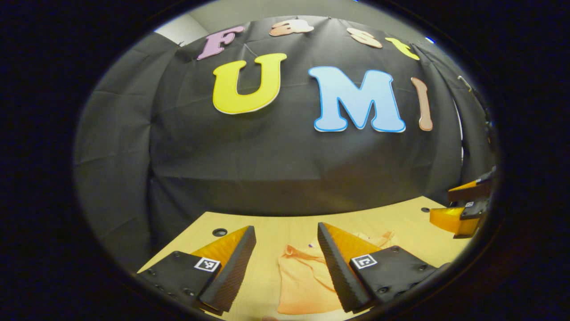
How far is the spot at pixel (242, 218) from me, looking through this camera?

It's roughly 529 mm from the lens.

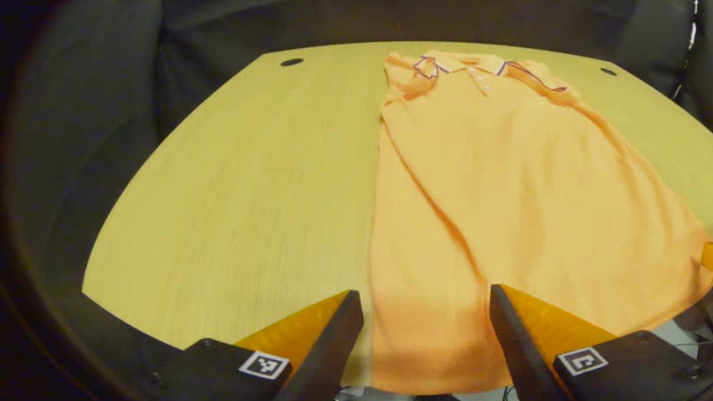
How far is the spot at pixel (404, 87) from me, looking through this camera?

It's roughly 392 mm from the lens.

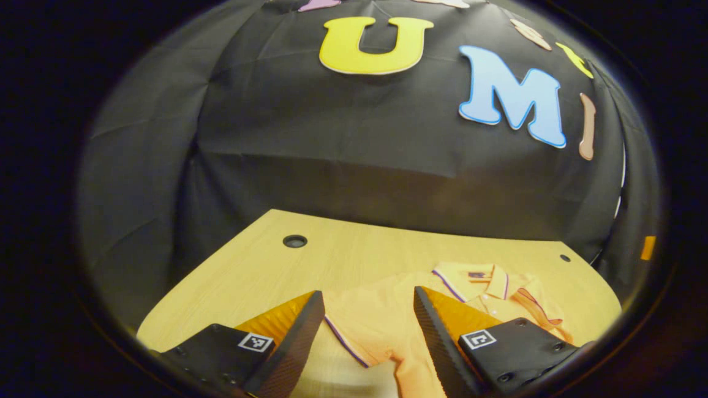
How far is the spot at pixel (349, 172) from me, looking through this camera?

It's roughly 522 mm from the lens.

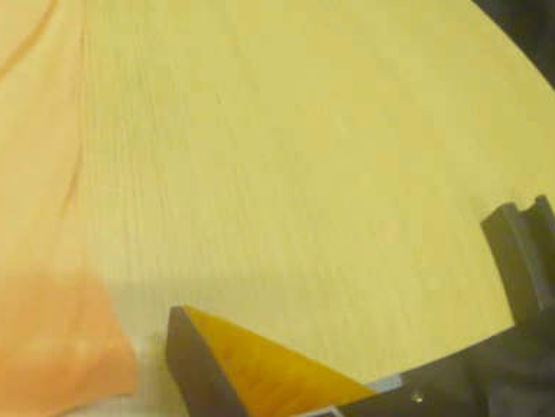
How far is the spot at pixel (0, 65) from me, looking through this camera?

It's roughly 198 mm from the lens.

